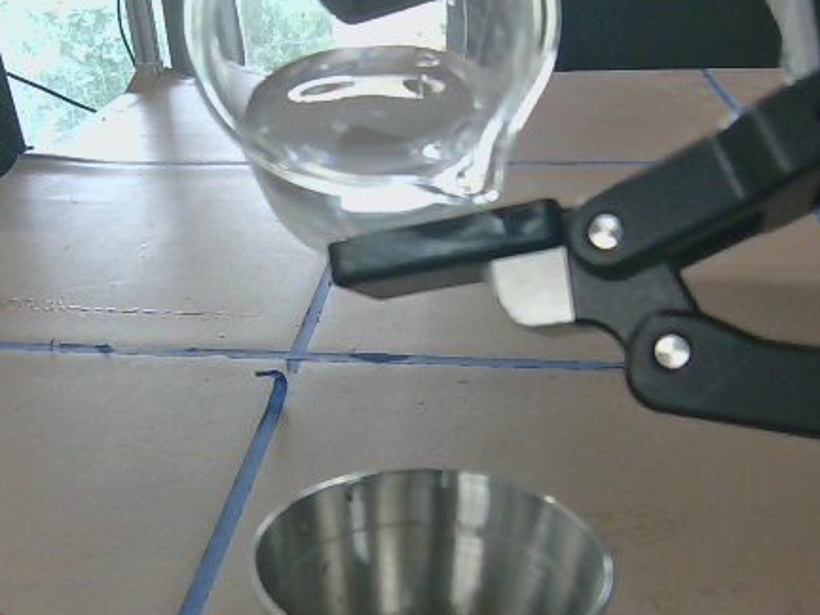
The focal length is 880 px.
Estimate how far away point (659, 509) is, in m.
0.44
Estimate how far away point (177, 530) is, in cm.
44.3
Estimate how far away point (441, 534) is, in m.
0.20
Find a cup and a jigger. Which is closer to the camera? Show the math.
Cup: pixel (310, 25), depth ≈ 14.1 cm
Jigger: pixel (433, 596), depth ≈ 19.6 cm
Depths: 14.1 < 19.6
Answer: cup
